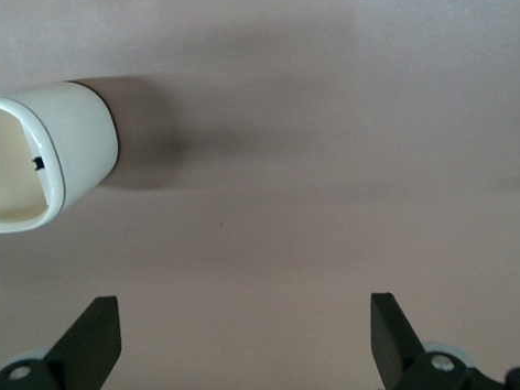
**Is the bin located at (40, 154) to the gripper's left or to its right?**
Left

